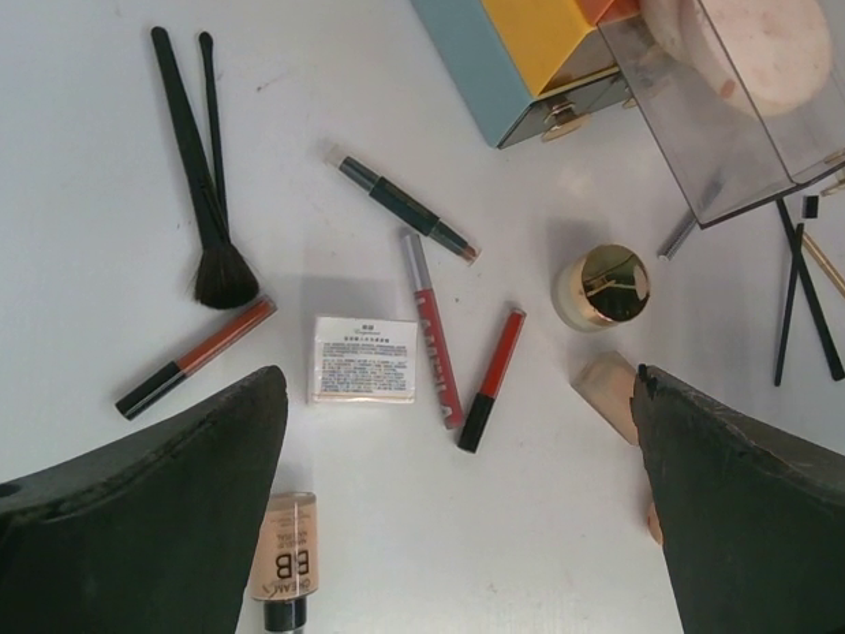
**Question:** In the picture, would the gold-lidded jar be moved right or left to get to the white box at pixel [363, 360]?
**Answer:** Left

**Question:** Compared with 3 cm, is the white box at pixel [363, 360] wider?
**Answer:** Yes

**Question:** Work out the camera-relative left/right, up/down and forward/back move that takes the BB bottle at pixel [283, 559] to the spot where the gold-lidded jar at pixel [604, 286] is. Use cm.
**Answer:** Right 19 cm, up 15 cm, forward 8 cm

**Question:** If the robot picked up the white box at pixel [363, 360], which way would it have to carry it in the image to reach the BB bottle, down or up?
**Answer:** Down

